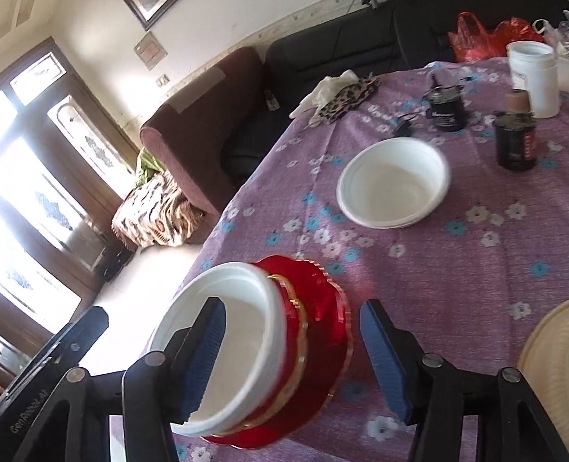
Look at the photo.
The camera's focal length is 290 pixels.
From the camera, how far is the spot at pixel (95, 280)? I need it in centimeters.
The spot at pixel (95, 280) sits about 254.3 cm away.
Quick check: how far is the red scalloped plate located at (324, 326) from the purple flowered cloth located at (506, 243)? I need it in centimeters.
19.9 cm
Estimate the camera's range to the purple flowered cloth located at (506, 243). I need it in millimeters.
The purple flowered cloth located at (506, 243) sits about 222 mm away.
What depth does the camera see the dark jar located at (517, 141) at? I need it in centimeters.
About 23.1 cm.
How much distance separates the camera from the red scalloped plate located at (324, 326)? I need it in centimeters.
It's roughly 22.5 cm from the lens.
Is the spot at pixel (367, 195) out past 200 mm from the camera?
yes
